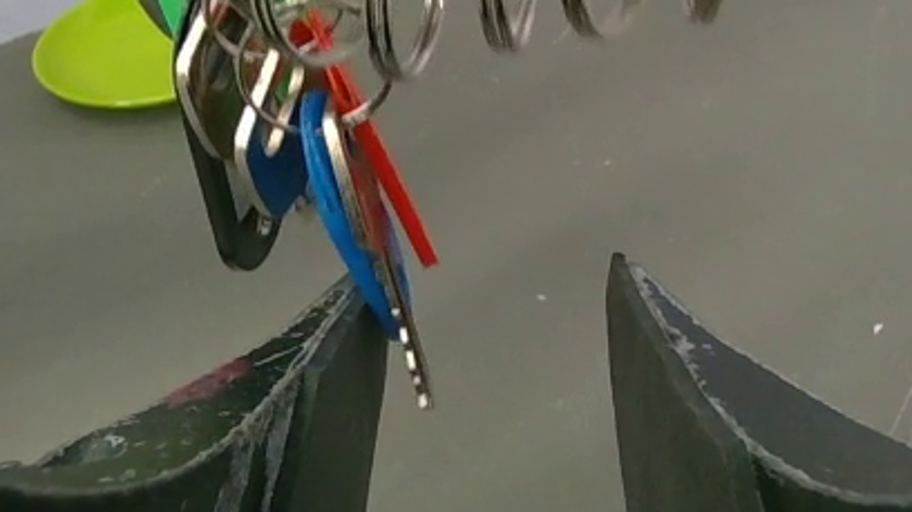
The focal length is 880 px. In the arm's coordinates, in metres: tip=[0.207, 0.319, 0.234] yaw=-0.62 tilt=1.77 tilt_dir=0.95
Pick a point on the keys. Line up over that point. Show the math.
Keys: at (343, 202)
Going straight down, the gripper lands: below the picture
Error right in the picture ≈ -0.019 m
Error up in the picture ≈ -0.020 m, after correcting for the viewing angle (in raw pixels, the point is above the landing spot)
Picture right, in the arm's axes = (cos(yaw), sin(yaw)) = (cos(-0.62), sin(-0.62)) = (0.814, -0.581)
Picture up, in the arm's axes = (-sin(yaw), cos(yaw)) = (0.581, 0.814)
Move = error right * picture right + error up * picture up = -0.019 * (0.814, -0.581) + (-0.020) * (0.581, 0.814) = (-0.027, -0.005) m
Target = tip + move = (0.207, 0.319) + (-0.027, -0.005) = (0.180, 0.314) m
Length of the move = sqrt((-0.027)^2 + (-0.005)^2) = 0.027 m
Lined up before moving (within 0.02 m)? 0.027 >= 0.02, so no
